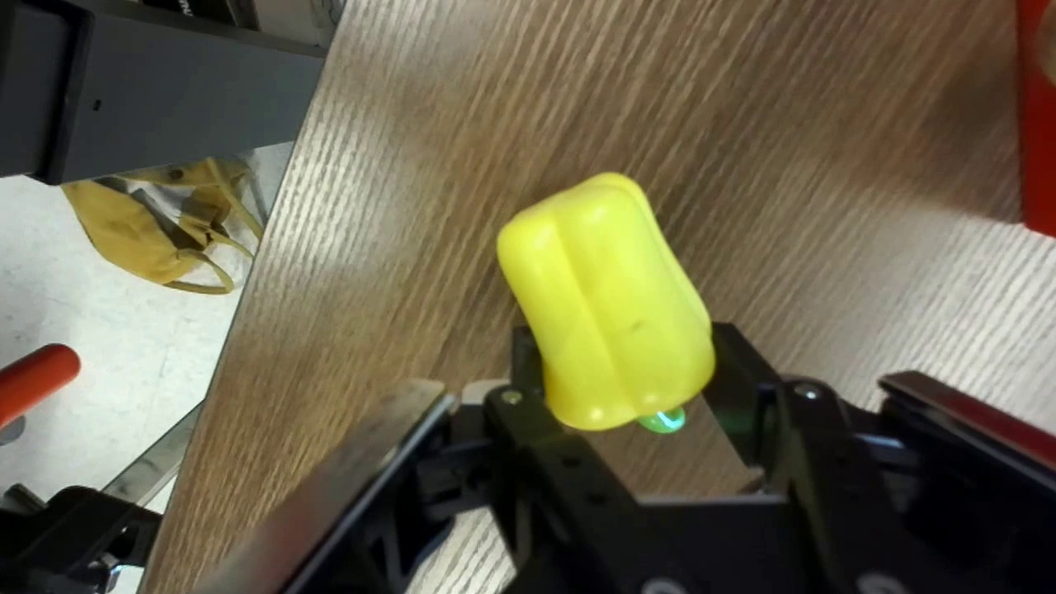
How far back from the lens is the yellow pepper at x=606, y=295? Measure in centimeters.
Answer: It's about 15.8 cm away.
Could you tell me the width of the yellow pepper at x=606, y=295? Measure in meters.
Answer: The yellow pepper at x=606, y=295: about 0.044 m.
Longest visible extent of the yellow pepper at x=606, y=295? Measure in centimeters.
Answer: Looks like 6.4 cm.
